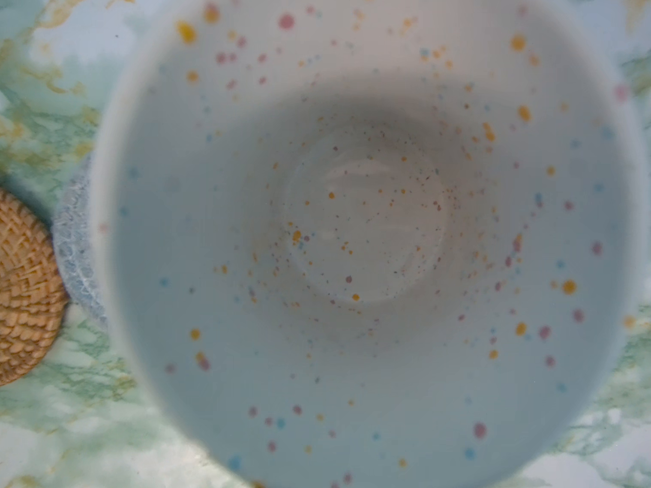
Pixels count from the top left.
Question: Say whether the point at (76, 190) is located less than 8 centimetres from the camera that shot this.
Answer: no

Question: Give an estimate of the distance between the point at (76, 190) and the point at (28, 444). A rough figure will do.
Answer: 14 centimetres

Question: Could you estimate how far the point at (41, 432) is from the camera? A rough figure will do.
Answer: 18 centimetres

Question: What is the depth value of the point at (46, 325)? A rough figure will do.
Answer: 17 centimetres

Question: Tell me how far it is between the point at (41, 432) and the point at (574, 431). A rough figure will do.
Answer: 29 centimetres

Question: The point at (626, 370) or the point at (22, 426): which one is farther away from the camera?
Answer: the point at (22, 426)

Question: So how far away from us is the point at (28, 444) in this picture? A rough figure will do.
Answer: 18 centimetres

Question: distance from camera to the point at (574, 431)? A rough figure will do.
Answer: 14 centimetres

